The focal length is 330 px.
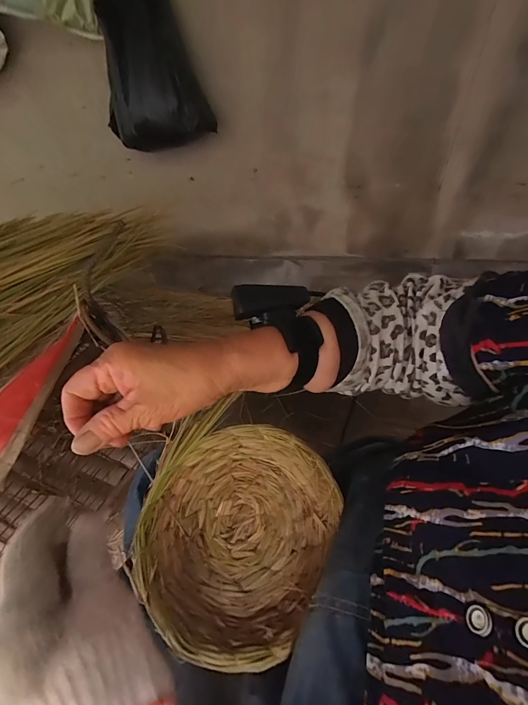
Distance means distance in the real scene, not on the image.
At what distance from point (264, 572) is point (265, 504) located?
5.8cm

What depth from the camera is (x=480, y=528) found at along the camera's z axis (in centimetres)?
19.2

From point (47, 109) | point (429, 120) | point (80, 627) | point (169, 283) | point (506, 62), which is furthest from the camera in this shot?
point (169, 283)

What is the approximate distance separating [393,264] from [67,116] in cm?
102.7

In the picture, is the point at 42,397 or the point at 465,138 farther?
the point at 465,138

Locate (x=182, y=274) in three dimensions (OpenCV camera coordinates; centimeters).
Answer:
(-30.2, -28.8, 121.6)

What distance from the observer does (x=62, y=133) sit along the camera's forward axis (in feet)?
3.07

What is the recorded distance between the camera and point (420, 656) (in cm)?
17.8

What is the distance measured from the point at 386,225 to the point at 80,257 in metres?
0.80

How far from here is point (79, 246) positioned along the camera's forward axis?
1.989 feet

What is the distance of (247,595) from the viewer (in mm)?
297

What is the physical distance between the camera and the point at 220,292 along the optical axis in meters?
1.26

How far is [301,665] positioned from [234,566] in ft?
0.31

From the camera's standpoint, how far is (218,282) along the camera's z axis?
1.24m

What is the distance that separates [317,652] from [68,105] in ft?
4.04

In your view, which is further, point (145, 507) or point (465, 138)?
point (465, 138)

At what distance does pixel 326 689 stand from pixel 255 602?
9.0 centimetres

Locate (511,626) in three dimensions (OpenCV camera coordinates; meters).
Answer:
(0.117, 0.130, 0.156)

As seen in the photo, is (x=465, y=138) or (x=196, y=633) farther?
(x=465, y=138)

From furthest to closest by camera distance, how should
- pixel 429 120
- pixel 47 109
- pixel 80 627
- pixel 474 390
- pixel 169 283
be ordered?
pixel 169 283, pixel 47 109, pixel 429 120, pixel 474 390, pixel 80 627

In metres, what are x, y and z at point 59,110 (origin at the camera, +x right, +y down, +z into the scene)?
(-0.558, -0.659, 0.897)

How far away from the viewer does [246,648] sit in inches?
9.92

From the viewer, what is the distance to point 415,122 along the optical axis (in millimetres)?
751
